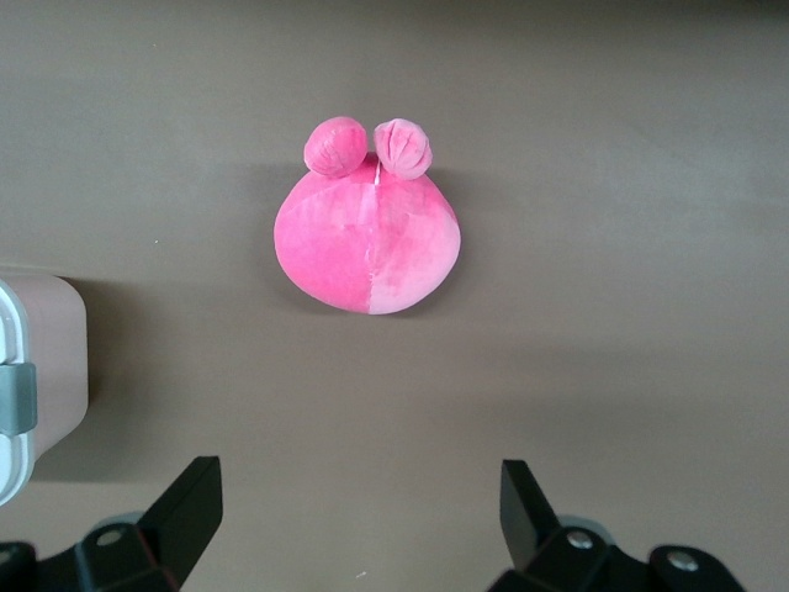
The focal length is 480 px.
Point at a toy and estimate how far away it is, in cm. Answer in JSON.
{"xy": [370, 234], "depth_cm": 43.0}
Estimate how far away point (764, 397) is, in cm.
60.8
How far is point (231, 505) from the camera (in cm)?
60.6
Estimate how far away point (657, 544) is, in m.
0.632
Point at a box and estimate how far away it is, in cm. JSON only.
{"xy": [38, 370], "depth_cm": 45.7}
